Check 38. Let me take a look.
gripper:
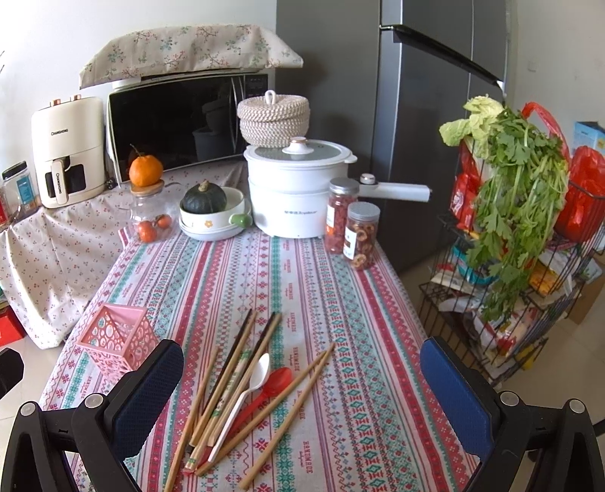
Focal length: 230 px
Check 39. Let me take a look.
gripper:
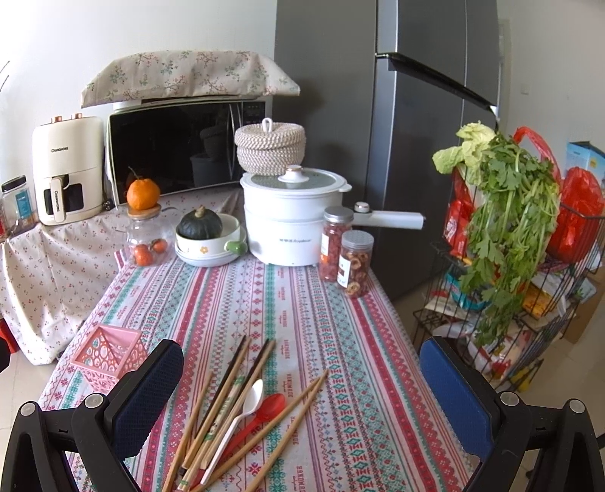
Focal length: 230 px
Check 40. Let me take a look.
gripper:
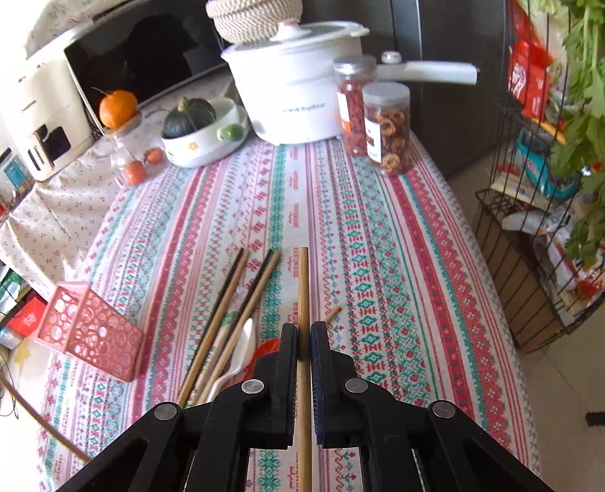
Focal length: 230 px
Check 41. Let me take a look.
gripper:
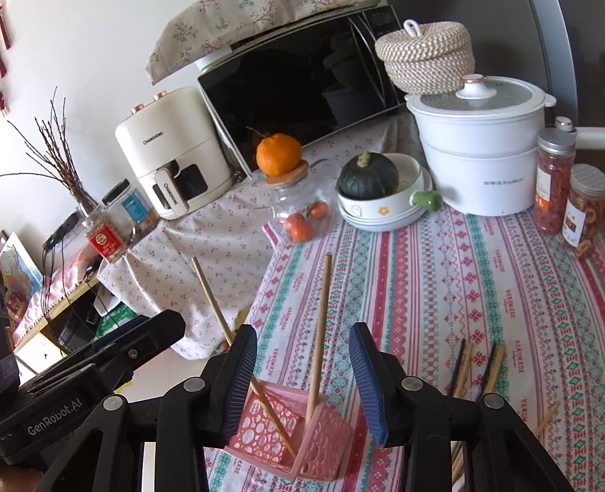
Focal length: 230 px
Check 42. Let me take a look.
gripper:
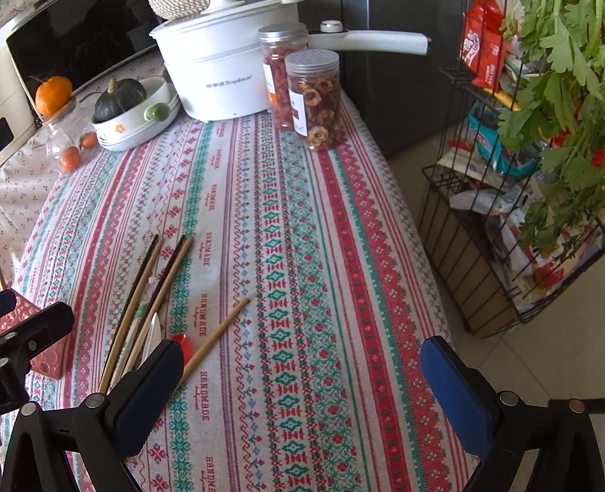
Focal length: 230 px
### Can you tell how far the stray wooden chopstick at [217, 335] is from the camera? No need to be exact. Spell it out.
twenty-two centimetres

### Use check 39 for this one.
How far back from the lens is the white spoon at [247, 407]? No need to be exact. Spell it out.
thirty-one centimetres

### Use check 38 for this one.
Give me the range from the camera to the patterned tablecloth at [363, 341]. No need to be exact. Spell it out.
thirty-nine centimetres

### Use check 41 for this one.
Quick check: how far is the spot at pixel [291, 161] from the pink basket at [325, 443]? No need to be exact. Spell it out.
forty-two centimetres

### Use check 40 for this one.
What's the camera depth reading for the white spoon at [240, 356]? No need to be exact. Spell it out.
twenty-five centimetres

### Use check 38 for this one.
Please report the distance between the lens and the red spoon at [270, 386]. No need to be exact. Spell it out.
thirty-two centimetres

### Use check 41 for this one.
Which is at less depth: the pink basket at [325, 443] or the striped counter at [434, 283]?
the pink basket

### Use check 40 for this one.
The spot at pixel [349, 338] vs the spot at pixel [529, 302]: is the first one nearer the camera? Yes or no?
yes

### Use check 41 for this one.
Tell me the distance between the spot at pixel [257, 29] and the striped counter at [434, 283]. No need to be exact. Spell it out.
fifty-three centimetres

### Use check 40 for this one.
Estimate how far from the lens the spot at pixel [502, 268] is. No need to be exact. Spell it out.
forty-two centimetres

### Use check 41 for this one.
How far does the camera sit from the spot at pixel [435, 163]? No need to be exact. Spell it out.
thirty-nine centimetres

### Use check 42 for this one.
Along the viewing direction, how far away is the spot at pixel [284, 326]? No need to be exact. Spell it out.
twenty-two centimetres

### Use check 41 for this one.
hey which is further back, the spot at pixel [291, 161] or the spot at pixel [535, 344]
the spot at pixel [291, 161]

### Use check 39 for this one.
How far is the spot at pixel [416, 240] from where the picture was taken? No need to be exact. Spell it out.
ninety-three centimetres

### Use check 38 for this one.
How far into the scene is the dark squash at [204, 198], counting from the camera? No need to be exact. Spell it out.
fifty-seven centimetres

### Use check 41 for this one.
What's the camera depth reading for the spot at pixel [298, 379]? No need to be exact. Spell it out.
thirty-three centimetres

